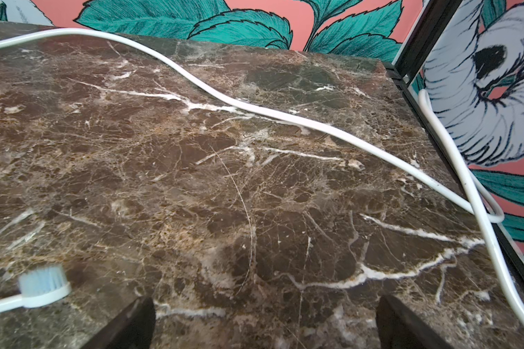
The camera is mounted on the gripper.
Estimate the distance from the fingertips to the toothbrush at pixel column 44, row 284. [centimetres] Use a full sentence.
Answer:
From the end effector fingertips to the toothbrush at pixel column 44, row 284 it is 14.3 centimetres.
